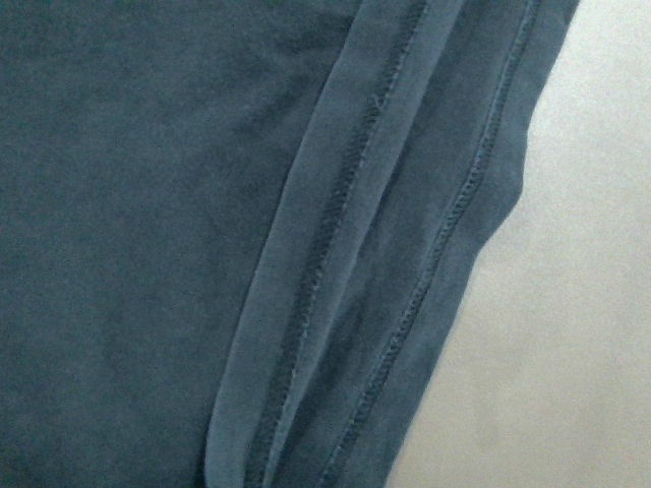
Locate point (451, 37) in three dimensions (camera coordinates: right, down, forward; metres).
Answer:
(0.045, -0.075, 0.171)

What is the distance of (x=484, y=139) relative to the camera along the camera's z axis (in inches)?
6.61

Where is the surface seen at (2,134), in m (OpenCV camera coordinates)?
(-0.101, -0.034, 0.146)

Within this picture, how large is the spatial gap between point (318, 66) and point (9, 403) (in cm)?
14.3

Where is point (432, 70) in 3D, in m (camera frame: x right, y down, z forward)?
(0.038, -0.061, 0.168)

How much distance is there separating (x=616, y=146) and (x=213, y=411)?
17.9 cm

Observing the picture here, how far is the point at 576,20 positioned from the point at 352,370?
0.531ft

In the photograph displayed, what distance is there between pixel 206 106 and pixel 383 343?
99 mm

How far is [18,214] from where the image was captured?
14.5 cm

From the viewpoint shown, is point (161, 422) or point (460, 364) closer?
point (161, 422)

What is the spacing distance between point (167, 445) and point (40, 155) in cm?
9.9

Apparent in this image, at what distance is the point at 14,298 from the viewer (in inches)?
5.62

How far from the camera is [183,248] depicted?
0.151m

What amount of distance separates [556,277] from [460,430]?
67mm

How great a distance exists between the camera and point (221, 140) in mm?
154

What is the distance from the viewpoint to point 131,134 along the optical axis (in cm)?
15.1

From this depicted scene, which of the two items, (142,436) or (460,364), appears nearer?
(142,436)

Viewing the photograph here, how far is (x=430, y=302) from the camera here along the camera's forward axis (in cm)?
16.3

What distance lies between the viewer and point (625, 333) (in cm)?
17.8

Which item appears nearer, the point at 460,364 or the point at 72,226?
the point at 72,226

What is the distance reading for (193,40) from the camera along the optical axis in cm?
15.6
